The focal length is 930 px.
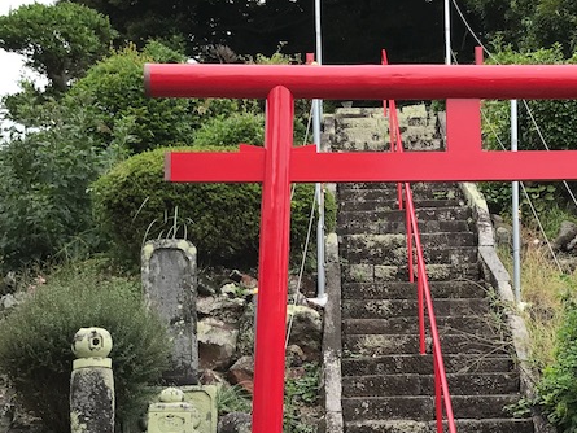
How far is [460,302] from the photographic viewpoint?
8902 mm

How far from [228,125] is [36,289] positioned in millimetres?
4056

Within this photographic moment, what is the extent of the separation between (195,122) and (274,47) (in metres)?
10.9

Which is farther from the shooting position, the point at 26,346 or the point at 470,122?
the point at 26,346

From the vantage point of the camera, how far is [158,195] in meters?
9.08

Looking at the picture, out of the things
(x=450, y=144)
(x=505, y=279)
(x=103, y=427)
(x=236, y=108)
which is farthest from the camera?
(x=236, y=108)

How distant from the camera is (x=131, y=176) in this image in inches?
360

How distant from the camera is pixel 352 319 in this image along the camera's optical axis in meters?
8.68

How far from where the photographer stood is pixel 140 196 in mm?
9070

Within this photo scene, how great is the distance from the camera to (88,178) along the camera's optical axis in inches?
405

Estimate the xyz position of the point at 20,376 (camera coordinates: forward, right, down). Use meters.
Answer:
(6.71, -1.87, 1.13)

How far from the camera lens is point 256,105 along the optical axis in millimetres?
13376

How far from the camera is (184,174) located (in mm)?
4964

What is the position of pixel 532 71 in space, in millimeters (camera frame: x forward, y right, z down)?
(4827, 1266, -750)

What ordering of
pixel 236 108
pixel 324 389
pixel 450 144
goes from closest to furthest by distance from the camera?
pixel 450 144, pixel 324 389, pixel 236 108

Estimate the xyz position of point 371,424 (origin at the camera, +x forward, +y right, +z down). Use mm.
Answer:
(7025, 633, 1594)

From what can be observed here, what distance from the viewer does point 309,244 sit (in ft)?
31.5

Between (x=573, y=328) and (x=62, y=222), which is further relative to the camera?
(x=62, y=222)

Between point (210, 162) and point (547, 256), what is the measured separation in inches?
271

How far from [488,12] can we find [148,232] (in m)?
11.0

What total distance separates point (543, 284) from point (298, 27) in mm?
14614

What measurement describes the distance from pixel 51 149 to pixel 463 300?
4.66 meters

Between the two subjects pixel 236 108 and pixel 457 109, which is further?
pixel 236 108
